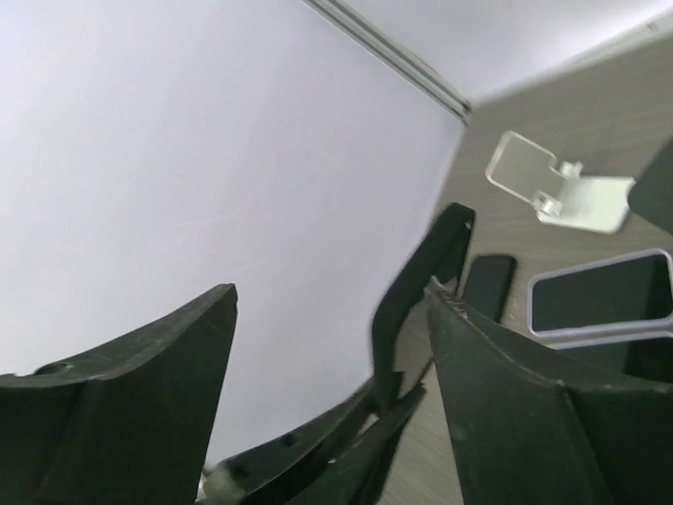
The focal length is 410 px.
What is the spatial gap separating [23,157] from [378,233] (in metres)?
0.567

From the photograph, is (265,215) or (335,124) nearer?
(265,215)

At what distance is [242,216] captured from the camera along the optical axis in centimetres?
68.3

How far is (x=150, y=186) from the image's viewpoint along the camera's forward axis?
622mm

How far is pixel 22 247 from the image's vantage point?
21.95 inches

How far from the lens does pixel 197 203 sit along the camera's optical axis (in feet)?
2.140

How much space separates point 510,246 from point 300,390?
0.436 metres

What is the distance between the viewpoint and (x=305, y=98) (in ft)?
2.363

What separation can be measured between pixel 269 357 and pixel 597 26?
71.2 centimetres

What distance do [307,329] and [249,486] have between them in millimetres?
562

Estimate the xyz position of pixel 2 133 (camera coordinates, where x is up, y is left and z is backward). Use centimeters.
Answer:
(15.9, 44.7, -54.3)

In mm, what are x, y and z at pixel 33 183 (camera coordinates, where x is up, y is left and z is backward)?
(94, 419, -559)

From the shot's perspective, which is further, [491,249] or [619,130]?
[491,249]

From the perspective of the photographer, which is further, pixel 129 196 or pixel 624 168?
pixel 129 196

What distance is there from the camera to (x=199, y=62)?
64.3 centimetres

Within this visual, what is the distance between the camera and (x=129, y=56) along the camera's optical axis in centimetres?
60.2

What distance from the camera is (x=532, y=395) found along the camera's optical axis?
0.231ft
